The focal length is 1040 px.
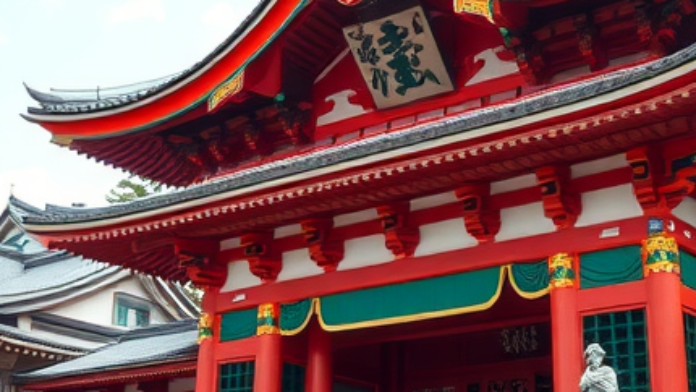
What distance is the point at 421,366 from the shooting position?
70.0 feet

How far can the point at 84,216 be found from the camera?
19353 mm

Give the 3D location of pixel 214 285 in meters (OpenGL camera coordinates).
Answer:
(-2.58, -1.75, -20.23)

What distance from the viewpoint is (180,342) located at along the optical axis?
28.2m

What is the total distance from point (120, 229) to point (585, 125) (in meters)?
9.11

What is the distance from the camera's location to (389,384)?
21.4m

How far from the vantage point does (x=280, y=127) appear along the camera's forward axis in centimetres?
2074

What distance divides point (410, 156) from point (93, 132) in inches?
326

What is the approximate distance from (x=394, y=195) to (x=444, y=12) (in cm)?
366

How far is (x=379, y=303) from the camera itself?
17708mm

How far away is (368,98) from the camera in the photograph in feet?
64.8

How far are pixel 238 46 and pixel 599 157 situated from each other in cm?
730

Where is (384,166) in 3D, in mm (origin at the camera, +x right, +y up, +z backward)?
(564, 457, -15801)

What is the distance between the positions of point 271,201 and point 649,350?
21.5 feet

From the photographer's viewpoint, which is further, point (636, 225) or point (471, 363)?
point (471, 363)

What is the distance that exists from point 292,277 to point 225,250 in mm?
1808

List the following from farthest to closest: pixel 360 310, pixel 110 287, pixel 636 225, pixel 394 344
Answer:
pixel 110 287, pixel 394 344, pixel 360 310, pixel 636 225

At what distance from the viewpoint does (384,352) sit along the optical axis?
21.6 metres

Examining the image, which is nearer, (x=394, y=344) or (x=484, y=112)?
(x=484, y=112)

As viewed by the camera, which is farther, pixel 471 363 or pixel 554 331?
pixel 471 363

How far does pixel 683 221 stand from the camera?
1499cm

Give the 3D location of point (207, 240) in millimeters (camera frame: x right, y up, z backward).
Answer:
(-2656, -849, -19852)

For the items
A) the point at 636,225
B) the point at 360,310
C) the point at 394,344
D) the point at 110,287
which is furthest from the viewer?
the point at 110,287
